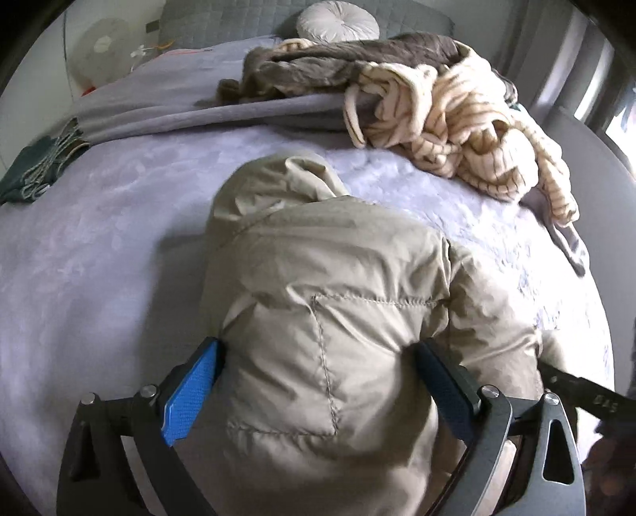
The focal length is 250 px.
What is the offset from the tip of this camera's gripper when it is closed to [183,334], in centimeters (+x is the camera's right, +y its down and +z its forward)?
(-10.3, 1.4, 3.0)

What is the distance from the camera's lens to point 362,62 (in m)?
0.241

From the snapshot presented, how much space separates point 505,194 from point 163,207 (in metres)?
0.496

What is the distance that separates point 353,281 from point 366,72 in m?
0.305

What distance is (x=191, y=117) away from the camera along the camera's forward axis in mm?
288

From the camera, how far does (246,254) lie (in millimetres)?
117

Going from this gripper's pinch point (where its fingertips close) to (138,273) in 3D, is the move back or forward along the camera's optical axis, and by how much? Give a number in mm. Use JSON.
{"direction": "forward", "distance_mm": 45}

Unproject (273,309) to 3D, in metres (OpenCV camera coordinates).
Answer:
(-0.020, 0.016, 0.100)

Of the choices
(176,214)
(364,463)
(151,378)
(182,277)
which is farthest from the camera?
(176,214)

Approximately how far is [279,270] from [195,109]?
412 mm

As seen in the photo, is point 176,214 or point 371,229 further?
point 176,214

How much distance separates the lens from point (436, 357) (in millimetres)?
92

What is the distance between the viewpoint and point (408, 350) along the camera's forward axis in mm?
106

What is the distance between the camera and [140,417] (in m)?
0.050

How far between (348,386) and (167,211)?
0.784 feet

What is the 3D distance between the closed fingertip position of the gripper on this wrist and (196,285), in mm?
114

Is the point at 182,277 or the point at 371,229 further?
the point at 182,277

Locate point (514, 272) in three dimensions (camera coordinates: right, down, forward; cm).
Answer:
(25.0, 0.2, 24.4)

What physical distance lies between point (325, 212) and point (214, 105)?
38.0cm

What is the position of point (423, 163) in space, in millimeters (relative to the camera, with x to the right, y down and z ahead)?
(166, -175, 347)

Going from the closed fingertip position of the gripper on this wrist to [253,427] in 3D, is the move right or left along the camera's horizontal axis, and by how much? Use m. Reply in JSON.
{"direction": "left", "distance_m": 0.027}

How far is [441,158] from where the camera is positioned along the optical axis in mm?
328

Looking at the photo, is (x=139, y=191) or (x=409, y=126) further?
(x=409, y=126)

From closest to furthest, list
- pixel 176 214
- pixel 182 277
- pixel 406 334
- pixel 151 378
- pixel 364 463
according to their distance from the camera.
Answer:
pixel 364 463 → pixel 406 334 → pixel 151 378 → pixel 182 277 → pixel 176 214

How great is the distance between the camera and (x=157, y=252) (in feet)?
0.623

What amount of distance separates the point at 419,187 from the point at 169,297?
331 millimetres

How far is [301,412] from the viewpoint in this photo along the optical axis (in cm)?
8.3
